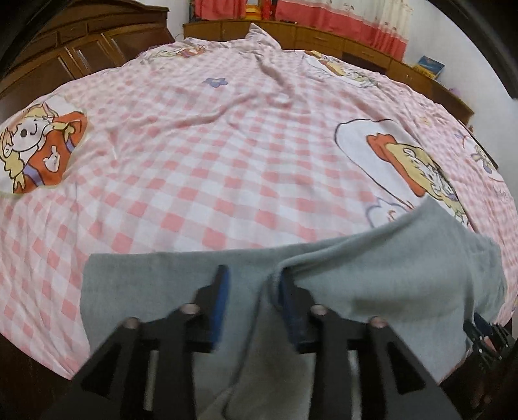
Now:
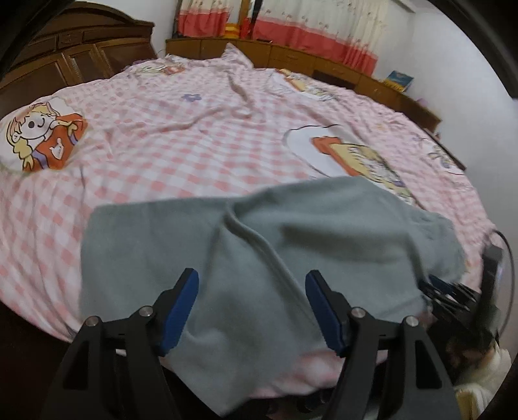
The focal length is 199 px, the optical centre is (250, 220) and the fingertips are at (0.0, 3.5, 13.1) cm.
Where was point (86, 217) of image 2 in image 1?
[81, 266]
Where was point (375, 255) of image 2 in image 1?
[439, 307]
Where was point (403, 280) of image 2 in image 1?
[455, 327]
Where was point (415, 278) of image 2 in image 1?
[463, 321]
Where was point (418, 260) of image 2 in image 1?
[471, 301]
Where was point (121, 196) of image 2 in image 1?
[123, 238]
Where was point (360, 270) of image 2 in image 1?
[422, 328]
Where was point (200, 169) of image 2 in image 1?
[233, 187]
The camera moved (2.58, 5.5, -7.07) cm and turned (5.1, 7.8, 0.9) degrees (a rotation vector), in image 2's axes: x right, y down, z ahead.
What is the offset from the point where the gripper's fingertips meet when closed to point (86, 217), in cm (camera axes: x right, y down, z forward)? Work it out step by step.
Match in image 1: (81, 266)
Lens distortion: too large to triangulate
Depth by eye ≈ 16.7 cm
Right of the camera ≈ -18.5 cm
Down from the camera ≈ -0.3 cm
Offset = (right, down, depth) − fingertips = (-18.5, -0.3, 16.7) − (0.0, 3.5, 13.1) = (-18.5, -3.8, 3.6) cm
If I closed now, would that point be between the fingertips? no
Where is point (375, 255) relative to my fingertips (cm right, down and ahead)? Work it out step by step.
Match in image 1: (439, 307)
Lens distortion: too large to triangulate
Depth by eye ≈ 20.9 cm
Right of the camera ≈ 15.5 cm
Down from the camera ≈ 4.4 cm
Offset = (right, down, depth) − fingertips = (15.5, 4.4, 20.9) − (0.0, 3.5, 13.1) = (15.5, 0.9, 7.8) cm
If I closed now, would that point be between the fingertips? no
